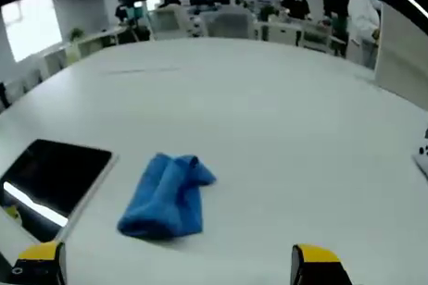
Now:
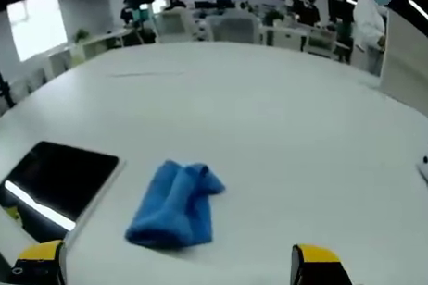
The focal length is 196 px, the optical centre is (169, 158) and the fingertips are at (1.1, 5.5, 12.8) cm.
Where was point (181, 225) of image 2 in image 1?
[171, 215]
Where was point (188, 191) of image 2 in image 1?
[179, 181]
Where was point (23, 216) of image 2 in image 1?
[22, 214]
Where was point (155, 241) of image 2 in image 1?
[146, 231]
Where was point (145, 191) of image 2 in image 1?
[138, 183]
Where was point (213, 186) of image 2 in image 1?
[203, 177]
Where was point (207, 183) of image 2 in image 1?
[196, 174]
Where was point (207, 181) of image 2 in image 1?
[197, 172]
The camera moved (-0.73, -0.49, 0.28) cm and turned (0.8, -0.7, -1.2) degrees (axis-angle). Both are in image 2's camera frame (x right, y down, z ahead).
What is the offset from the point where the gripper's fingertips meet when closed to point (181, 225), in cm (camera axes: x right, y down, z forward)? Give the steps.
Match in image 1: (171, 215)
Lens distortion: small
Corrected for the turn = (171, 215) rotated by (-0.8, 0.7, 1.2) degrees = (172, 218)
Disparity in x = 172 - 181 = -9 px, too small to triangulate
Estimated depth: about 15.6 cm
Right of the camera: about 0.9 cm
Down from the camera: about 5.5 cm
Offset = (right, down, depth) - fingertips = (0.9, 5.5, 15.6) - (1.1, 5.5, 12.8) = (-0.2, 0.0, 2.8) cm
Between the fingers? no
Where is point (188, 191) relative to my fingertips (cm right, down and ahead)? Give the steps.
Match in image 1: (179, 181)
Lens distortion: small
Corrected for the turn = (179, 181) rotated by (-0.8, 0.7, 1.2) degrees = (181, 184)
Disparity in x = 181 - 188 = -7 px, too small to triangulate
Estimated depth: about 18.2 cm
Right of the camera = (x - centre x) * depth / focal length = (188 - 169) * 18.2 / 196 = 1.8 cm
Down from the camera = (y - centre y) * depth / focal length = (191 - 158) * 18.2 / 196 = 3.1 cm
Offset = (right, down, depth) - fingertips = (1.8, 3.1, 18.2) - (1.1, 5.5, 12.8) = (0.7, -2.4, 5.4) cm
Between the fingers? no
